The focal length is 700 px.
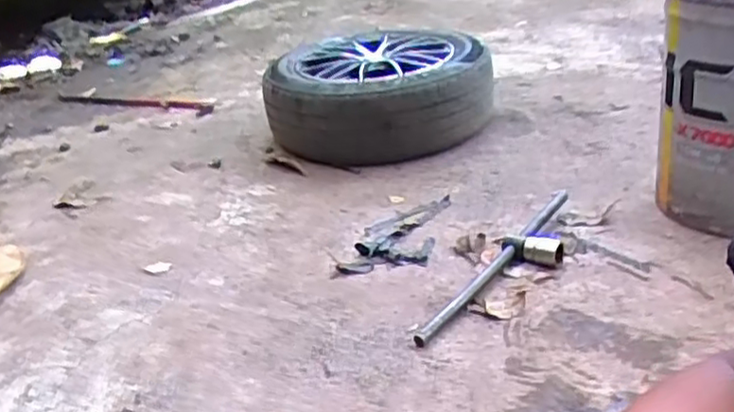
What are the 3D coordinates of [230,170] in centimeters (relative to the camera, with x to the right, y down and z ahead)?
(-32.1, -8.3, 165.3)

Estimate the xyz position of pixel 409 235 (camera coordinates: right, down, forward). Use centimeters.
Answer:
(7.5, 5.3, 125.6)

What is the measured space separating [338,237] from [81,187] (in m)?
0.716

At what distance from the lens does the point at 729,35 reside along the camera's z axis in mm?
1017

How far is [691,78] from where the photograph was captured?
1.075 metres

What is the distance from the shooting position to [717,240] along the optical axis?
1.128 metres

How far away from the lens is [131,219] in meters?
1.443

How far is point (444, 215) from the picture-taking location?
132.2cm

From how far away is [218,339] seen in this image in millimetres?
1054

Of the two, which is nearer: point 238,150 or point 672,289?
point 672,289

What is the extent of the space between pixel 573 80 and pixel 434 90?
64.6 cm

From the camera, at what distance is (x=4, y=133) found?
209.0 centimetres

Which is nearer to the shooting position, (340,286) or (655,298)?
(655,298)

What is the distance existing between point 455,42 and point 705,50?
28.54 inches

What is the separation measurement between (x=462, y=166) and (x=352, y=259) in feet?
1.416

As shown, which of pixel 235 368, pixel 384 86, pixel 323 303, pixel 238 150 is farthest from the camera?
pixel 238 150

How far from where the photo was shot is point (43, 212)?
1.532 m

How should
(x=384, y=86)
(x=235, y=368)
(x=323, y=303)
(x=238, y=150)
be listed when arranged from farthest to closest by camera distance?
(x=238, y=150) → (x=384, y=86) → (x=323, y=303) → (x=235, y=368)

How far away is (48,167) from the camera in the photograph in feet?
5.875

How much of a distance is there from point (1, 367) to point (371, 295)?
558 mm

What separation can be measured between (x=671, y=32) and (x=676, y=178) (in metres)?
0.235

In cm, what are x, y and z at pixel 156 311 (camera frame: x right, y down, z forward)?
(-34.1, 17.1, 114.4)
